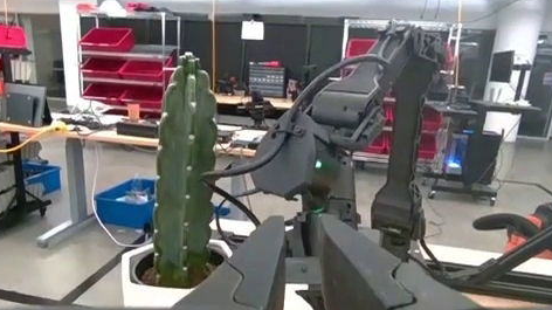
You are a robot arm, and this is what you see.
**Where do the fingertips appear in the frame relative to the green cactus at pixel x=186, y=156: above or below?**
Below.

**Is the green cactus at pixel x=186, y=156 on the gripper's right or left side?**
Left.

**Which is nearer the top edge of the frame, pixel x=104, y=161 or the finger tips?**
Pixel x=104, y=161.

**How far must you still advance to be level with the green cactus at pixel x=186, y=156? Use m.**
0.265 m.

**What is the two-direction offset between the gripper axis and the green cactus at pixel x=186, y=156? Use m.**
0.093 m to the left; 0.062 m down.

